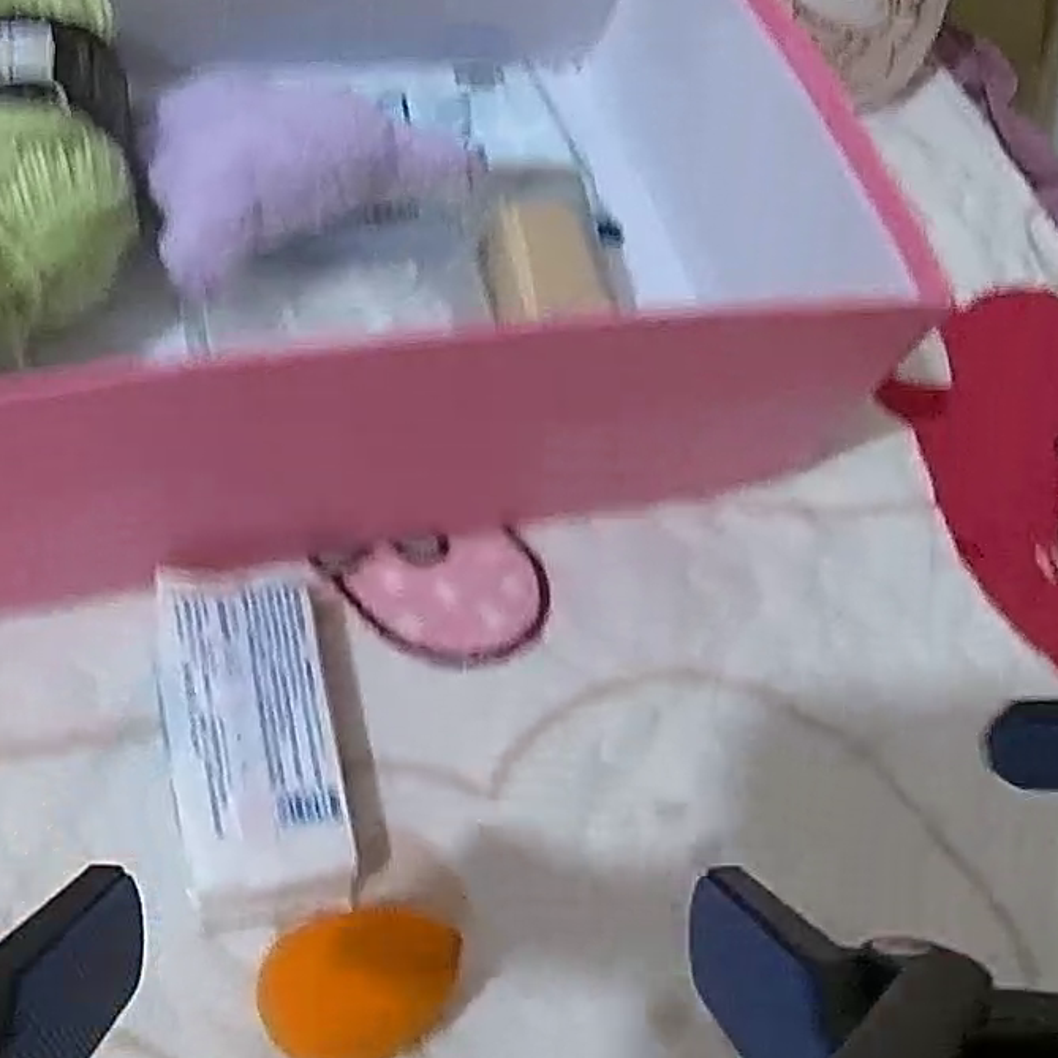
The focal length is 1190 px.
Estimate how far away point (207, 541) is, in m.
0.301
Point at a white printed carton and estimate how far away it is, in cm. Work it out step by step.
Pixel: (260, 725)
Edge pixels: (168, 761), (337, 733)
Span in the image = √((337 − 168)² + (761 − 733)²) = 171 px
Actual span ≈ 4.2 cm
Distance from the camera = focal length × actual span ÷ span in the image = 1190 × 4.2 ÷ 171 = 29.2 cm
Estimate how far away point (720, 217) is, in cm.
37.9
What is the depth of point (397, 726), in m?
0.315
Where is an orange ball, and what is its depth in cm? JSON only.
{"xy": [358, 990], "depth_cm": 25.1}
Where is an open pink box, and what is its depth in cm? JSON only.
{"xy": [394, 460], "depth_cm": 28.8}
